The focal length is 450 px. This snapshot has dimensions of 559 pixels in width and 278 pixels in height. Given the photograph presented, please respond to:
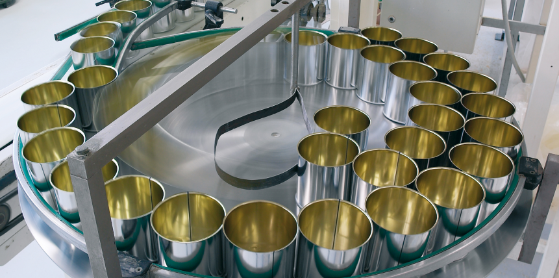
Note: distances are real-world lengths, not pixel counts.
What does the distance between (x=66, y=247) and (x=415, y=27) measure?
4.19ft

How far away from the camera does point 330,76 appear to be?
1.11 meters

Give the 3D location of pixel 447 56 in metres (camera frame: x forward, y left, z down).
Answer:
(1.07, -0.40, -0.20)

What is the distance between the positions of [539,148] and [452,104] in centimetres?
105

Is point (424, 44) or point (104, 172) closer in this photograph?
point (104, 172)

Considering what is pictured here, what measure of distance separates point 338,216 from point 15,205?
104 cm

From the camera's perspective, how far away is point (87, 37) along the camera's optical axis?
110 cm

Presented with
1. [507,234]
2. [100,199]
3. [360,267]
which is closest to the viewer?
[100,199]

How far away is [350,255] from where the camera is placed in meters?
0.57

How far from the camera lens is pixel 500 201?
722 millimetres

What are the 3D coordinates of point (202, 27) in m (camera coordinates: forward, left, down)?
(1.60, 0.27, -0.39)

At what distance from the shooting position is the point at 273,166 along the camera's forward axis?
88cm

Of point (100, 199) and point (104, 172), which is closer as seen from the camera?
point (100, 199)

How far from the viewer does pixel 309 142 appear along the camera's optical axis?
2.71ft

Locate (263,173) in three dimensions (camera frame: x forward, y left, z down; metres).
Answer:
(0.86, 0.03, 0.07)

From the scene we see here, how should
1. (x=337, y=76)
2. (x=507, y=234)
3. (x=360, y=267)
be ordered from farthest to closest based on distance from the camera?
(x=337, y=76) → (x=507, y=234) → (x=360, y=267)

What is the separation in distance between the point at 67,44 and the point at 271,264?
7.52ft

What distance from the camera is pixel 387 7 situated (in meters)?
1.53

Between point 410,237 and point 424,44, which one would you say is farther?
point 424,44

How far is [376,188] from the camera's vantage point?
2.19 ft

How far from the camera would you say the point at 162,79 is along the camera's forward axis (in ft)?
3.66

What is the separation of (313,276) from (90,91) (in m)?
0.58

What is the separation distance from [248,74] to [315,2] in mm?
1603
